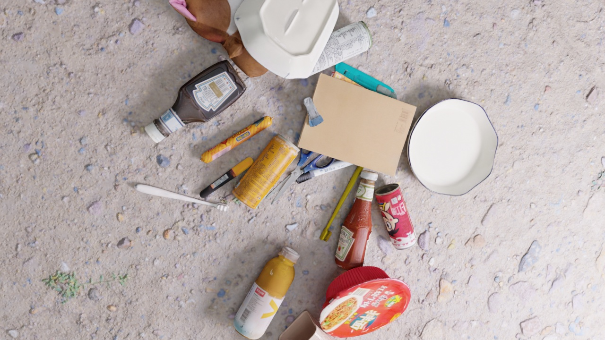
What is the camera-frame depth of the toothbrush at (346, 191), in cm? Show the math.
Edge pixels: (359, 166), (322, 240)
Actual size across the line of sight ≈ 17.1 cm
Apparent size = √((359 - 322)² + (240 - 166)²) = 83 px
Focal length ≈ 430 px
Distance = focal length · actual size / apparent size = 430 · 17.1 / 83 = 88.6 cm
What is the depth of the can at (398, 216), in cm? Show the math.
Edge pixels: (385, 184), (407, 248)
Actual size across the line of sight ≈ 14.2 cm
Apparent size = √((407 - 385)² + (248 - 184)²) = 68 px
Distance = focal length · actual size / apparent size = 430 · 14.2 / 68 = 89.8 cm
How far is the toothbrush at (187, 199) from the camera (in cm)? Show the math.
Edge pixels: (134, 186), (228, 208)
Actual size across the line of sight ≈ 18.5 cm
Apparent size = √((228 - 134)² + (208 - 186)²) = 97 px
Distance = focal length · actual size / apparent size = 430 · 18.5 / 97 = 82.0 cm
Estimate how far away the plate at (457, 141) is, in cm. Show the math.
Edge pixels: (452, 98), (452, 195)
Actual size across the line of sight ≈ 20.6 cm
Apparent size = 195 - 98 = 97 px
Distance = focal length · actual size / apparent size = 430 · 20.6 / 97 = 91.3 cm
